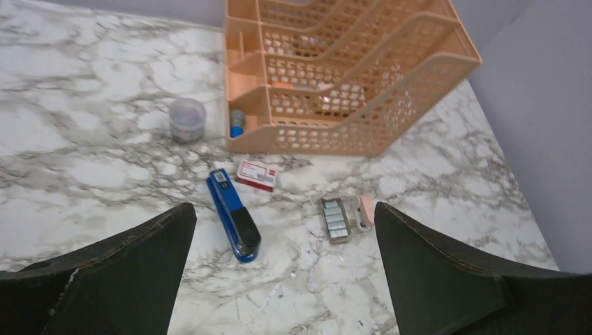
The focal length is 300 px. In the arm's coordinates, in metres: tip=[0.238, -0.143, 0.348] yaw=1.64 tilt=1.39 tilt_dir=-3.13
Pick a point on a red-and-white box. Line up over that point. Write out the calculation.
Red-and-white box: at (255, 174)
Where the gripper would land: (220, 294)
Offset right in the picture: about 0.034 m
Offset up in the picture: about 0.192 m
Picture right, in the arm's axes = (cos(yaw), sin(yaw)) = (cos(1.64), sin(1.64)) = (-0.069, 0.998)
Picture up, in the arm's axes = (-sin(yaw), cos(yaw)) = (-0.998, -0.069)
Move = offset right * picture right + offset up * picture up = 0.034 * (-0.069, 0.998) + 0.192 * (-0.998, -0.069) = (-0.194, 0.021) m
Goal = tip + move = (0.238, -0.143) + (-0.194, 0.021) = (0.044, -0.122) m
Distance to move = sqrt((-0.194)^2 + 0.021^2) = 0.195 m
Lined up before the move (within 0.02 m)? 0.195 >= 0.02, so no
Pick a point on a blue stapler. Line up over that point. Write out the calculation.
Blue stapler: at (243, 234)
Where the gripper would land: (220, 294)
Offset right in the picture: about 0.017 m
Offset up in the picture: about 0.073 m
Picture right, in the arm's axes = (cos(yaw), sin(yaw)) = (cos(1.64), sin(1.64)) = (-0.069, 0.998)
Picture up, in the arm's axes = (-sin(yaw), cos(yaw)) = (-0.998, -0.069)
Move = offset right * picture right + offset up * picture up = 0.017 * (-0.069, 0.998) + 0.073 * (-0.998, -0.069) = (-0.074, 0.012) m
Goal = tip + move = (0.238, -0.143) + (-0.074, 0.012) = (0.164, -0.131) m
Distance to move = sqrt((-0.074)^2 + 0.012^2) = 0.075 m
Lined up before the move (within 0.02 m)? 0.075 >= 0.02, so no
